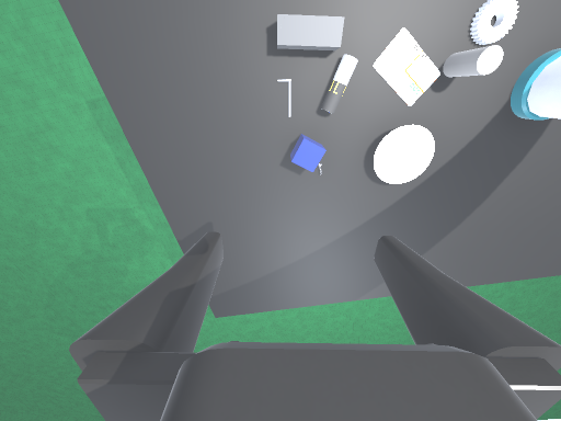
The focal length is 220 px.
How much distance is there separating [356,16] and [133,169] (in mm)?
1292

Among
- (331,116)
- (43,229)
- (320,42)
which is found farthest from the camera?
(43,229)

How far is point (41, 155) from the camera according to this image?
1.156 metres

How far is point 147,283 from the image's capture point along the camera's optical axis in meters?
1.624

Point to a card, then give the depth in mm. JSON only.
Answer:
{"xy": [407, 67], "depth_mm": 307}

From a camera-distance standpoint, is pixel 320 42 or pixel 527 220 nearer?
pixel 320 42

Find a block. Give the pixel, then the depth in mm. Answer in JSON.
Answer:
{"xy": [309, 32], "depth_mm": 264}

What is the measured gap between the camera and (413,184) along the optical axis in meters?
0.395

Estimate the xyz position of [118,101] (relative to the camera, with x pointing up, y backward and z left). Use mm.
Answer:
(161, -323, 238)

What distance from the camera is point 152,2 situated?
10.66 inches

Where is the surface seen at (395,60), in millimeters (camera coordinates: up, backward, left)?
(207, -303, -158)

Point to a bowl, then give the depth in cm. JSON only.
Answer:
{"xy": [403, 154], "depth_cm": 36.3}

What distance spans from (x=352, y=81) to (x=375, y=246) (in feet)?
1.029

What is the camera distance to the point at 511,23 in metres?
0.277

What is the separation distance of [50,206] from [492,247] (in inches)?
78.93

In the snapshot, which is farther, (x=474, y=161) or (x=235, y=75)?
(x=474, y=161)

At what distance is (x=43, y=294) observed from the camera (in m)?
1.663

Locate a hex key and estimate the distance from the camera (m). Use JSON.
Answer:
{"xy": [289, 81], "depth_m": 0.311}

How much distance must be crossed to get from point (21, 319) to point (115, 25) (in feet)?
8.854

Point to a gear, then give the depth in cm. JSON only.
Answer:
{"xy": [501, 25], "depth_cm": 27.8}

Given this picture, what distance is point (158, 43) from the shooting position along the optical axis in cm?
29.0

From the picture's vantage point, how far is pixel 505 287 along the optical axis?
170.8 centimetres

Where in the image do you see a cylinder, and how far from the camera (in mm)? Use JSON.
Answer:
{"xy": [473, 61], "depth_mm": 260}
